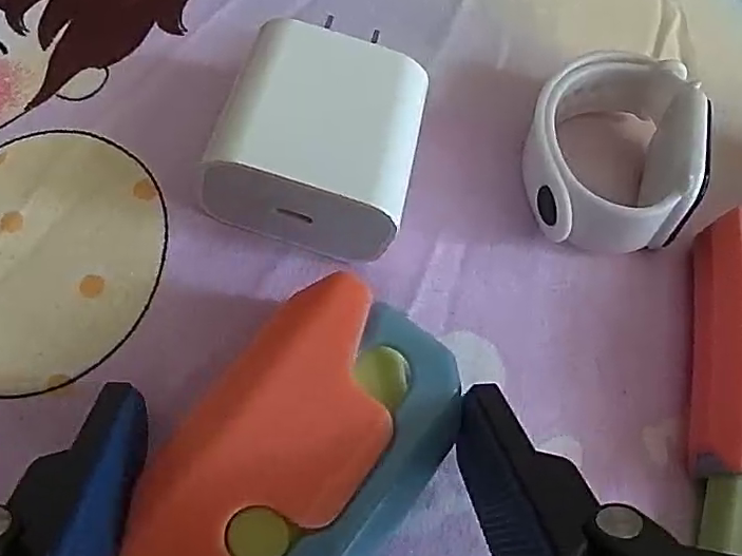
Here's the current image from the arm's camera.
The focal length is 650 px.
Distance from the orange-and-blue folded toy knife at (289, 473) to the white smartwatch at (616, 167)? They're about 12.7 cm apart.
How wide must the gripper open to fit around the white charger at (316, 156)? Roughly 4.1 cm.
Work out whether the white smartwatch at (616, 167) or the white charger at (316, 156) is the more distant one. It's the white smartwatch.
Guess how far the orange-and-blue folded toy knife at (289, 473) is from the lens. 10.1 cm or so.
